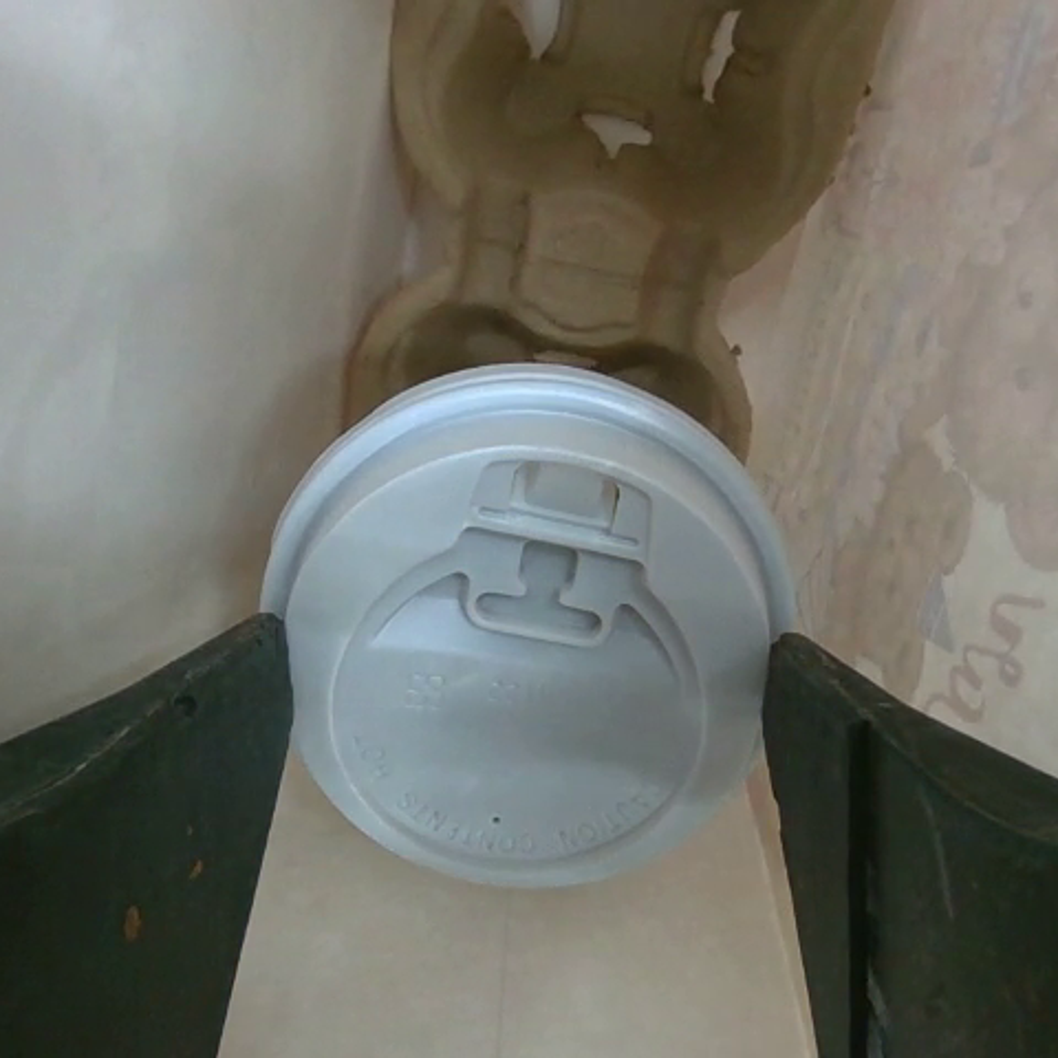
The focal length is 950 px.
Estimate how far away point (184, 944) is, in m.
0.106
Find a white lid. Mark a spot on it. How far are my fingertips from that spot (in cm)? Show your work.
Where the fingertips would meet: at (525, 638), depth ~ 14.9 cm
White lid: at (530, 589), depth ~ 14.4 cm
Forward = object depth - fingertip depth = 14.4 - 14.9 = -0.5 cm
Right of the fingertips ~ 0.1 cm
Down from the fingertips ~ -0.8 cm
Total distance = sqrt(forward**2 + right**2 + down**2) = sqrt((-0.5)**2 + 0.1**2 + (-0.8)**2) = 0.9 cm
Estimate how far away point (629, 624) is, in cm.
14.5
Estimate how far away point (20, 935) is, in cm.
7.4
